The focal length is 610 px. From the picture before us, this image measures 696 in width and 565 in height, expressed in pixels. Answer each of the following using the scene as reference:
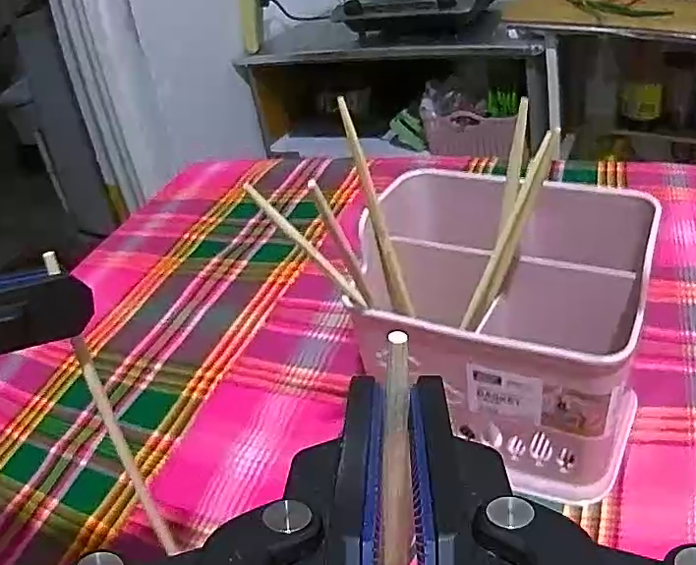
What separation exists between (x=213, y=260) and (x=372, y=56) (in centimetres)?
81.4

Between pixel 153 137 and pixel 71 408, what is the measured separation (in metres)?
0.965

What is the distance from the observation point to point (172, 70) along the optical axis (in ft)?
4.074

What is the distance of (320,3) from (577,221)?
5.022ft

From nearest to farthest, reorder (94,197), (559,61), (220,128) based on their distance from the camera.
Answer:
(559,61) → (220,128) → (94,197)

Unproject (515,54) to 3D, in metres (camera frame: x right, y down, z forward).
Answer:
(0.323, -0.441, 1.085)

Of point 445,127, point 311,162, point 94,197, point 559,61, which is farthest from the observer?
point 94,197

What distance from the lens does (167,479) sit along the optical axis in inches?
14.49

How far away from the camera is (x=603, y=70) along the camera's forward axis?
1.328 metres

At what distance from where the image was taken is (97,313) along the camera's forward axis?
0.544 m

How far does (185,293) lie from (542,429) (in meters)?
0.364

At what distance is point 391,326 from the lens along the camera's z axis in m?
0.295

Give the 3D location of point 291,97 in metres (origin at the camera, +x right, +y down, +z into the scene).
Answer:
(-0.152, -0.480, 1.529)

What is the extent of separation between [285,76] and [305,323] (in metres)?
1.170

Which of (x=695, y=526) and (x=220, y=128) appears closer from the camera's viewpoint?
(x=695, y=526)

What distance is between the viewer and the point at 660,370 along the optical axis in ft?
1.180

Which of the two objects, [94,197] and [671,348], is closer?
[671,348]

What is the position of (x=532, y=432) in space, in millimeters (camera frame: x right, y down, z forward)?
(92, 77, 289)

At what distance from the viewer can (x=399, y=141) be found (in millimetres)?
1409

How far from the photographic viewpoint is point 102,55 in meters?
1.153

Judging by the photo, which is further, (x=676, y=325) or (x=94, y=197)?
(x=94, y=197)

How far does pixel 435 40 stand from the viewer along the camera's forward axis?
46.40 inches

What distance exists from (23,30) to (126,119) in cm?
85.7
